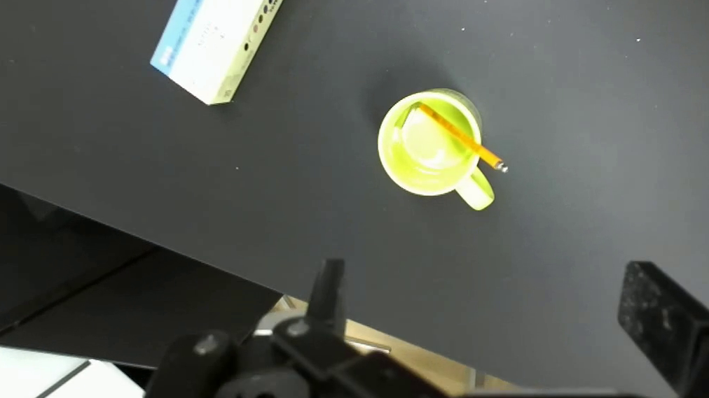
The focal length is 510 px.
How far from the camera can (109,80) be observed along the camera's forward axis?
1.955ft

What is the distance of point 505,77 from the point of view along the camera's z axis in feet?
1.60

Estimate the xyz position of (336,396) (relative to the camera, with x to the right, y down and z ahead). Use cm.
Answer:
(-0.3, 3.6, 9.2)

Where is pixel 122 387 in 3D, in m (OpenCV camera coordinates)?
(-0.484, 0.398, 1.101)

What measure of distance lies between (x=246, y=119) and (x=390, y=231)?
0.643 feet

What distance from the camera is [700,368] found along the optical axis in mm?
88

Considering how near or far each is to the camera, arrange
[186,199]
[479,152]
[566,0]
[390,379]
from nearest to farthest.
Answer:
[390,379], [479,152], [566,0], [186,199]

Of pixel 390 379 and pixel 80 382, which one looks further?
pixel 80 382

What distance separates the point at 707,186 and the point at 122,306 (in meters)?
1.06

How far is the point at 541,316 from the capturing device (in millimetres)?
539

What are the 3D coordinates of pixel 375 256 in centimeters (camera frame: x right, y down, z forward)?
(2.4, 6.4, 57.0)

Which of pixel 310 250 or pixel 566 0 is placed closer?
pixel 566 0

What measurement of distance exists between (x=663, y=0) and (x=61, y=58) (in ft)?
2.02

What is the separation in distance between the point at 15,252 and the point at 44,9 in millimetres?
680

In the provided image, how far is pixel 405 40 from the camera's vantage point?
0.50m

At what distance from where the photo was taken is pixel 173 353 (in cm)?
10.6

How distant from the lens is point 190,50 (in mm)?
516

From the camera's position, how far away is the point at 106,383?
1.09 m

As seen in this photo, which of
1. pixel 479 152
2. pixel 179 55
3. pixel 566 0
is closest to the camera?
pixel 479 152

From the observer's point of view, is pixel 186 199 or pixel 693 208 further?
pixel 186 199

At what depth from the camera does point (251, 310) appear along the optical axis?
1105 millimetres

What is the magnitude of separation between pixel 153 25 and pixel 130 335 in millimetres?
647

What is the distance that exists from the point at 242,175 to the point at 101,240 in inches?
32.48
